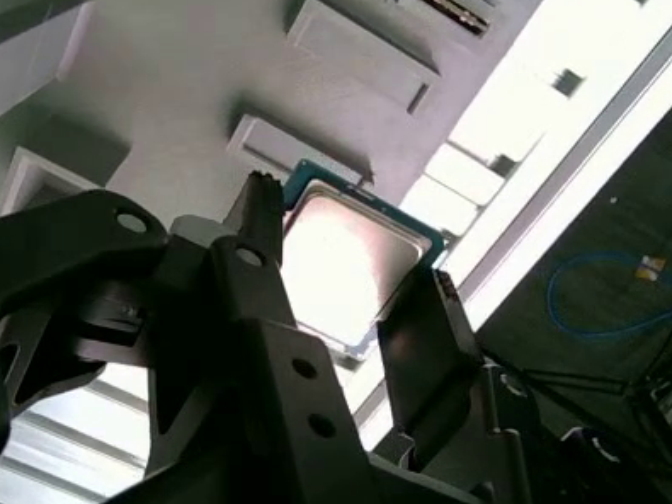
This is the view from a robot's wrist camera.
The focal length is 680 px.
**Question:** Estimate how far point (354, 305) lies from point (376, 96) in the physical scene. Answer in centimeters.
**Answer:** The distance is about 12.9 cm.

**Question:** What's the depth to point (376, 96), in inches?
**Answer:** I'd say 10.4 in.

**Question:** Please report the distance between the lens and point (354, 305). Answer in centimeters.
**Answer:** Estimated at 15.8 cm.

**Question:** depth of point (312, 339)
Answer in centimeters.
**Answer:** That's 9.5 cm.

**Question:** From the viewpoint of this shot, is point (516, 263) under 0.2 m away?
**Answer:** no

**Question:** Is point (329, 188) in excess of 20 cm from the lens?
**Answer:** no

